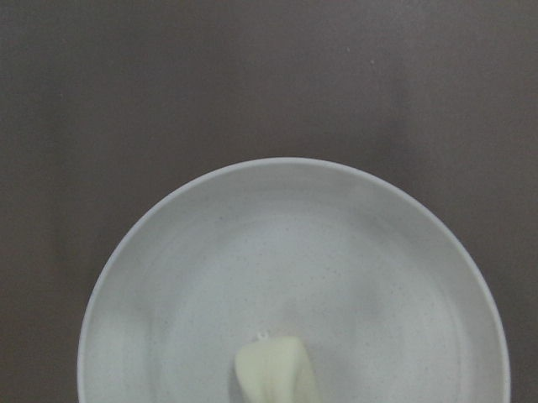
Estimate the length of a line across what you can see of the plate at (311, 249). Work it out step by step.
Real size ~ 17.7 cm
Edge pixels: (97, 280), (483, 280)
Size in pixels = 483 - 97 = 386 px
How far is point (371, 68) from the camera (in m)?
0.21
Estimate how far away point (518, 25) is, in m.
0.20
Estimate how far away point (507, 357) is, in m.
0.17
